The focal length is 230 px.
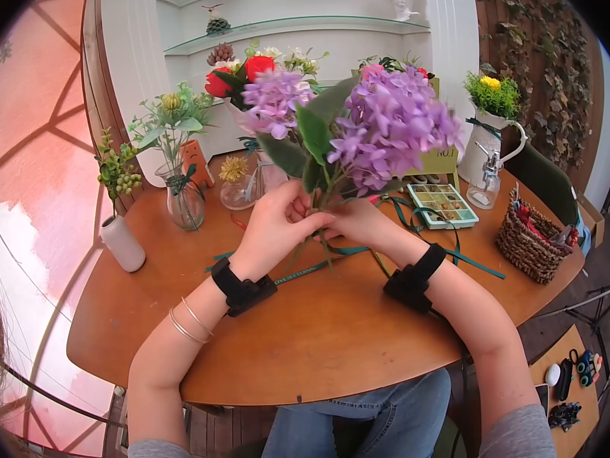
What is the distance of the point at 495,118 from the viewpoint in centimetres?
37.6

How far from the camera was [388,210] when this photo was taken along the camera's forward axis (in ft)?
1.49

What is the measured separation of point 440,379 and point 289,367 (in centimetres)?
26.3

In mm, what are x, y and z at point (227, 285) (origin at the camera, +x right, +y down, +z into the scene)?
(-75, 54, 212)

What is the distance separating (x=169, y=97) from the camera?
25.5cm

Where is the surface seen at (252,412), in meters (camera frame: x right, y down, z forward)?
(-0.212, 0.736, 0.710)

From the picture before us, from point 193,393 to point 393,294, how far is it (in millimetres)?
295

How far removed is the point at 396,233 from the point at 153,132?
362 millimetres

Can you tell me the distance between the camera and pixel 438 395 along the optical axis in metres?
0.27

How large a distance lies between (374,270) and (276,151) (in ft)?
0.75

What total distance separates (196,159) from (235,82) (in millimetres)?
275

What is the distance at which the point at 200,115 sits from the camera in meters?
0.34

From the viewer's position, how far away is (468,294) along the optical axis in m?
0.20

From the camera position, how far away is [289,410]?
35.9 cm

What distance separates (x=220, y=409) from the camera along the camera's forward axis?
709 mm

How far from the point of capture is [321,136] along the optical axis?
0.678ft

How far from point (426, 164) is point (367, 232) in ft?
1.12

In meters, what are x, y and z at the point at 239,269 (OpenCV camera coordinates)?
(-0.064, 0.039, 0.219)
